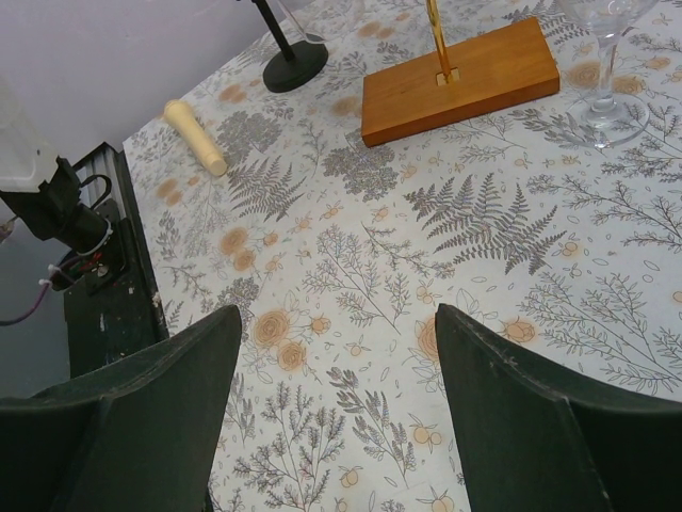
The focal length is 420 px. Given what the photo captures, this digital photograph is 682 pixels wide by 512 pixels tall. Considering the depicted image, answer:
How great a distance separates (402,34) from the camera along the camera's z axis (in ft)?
1.999

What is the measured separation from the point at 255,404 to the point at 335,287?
0.426ft

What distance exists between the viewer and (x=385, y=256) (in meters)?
0.404

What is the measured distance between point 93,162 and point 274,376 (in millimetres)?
695

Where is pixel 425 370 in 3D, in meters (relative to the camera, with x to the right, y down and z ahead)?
(0.066, 0.086, 0.328)

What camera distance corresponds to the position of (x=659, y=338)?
0.275 m

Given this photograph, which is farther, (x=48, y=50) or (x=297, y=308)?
(x=48, y=50)

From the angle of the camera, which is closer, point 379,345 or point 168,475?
point 168,475

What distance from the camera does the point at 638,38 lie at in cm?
42.1

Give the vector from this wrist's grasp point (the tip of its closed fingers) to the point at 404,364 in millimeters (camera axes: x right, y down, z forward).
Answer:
(52, 64, 189)

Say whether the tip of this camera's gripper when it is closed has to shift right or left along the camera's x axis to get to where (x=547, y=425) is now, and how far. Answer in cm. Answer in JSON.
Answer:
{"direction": "right", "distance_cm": 3.6}

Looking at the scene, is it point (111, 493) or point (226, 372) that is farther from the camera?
point (226, 372)

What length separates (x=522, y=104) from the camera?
438 mm

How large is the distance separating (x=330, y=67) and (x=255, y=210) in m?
0.277

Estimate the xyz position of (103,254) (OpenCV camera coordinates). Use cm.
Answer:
(-34.6, -0.9, 60.6)

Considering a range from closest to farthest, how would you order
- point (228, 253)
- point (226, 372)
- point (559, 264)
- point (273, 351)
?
point (226, 372), point (559, 264), point (273, 351), point (228, 253)

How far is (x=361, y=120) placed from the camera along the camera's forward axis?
50.3cm

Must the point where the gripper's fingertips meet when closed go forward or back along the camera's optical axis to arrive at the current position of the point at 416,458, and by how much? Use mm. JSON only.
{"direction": "forward", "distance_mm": 148}

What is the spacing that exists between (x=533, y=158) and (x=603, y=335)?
18.3 cm

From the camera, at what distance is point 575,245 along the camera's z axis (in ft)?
1.091

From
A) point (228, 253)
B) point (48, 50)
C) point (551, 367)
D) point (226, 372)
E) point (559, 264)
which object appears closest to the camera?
point (551, 367)

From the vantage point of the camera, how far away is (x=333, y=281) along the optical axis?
0.414 meters

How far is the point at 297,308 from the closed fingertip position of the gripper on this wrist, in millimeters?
269

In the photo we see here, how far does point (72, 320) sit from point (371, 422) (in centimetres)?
45.7

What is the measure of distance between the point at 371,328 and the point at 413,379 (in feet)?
0.199

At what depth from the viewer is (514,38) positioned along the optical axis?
46.8 centimetres

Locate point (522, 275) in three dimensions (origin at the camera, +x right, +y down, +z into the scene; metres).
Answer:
(0.146, 0.012, 0.337)
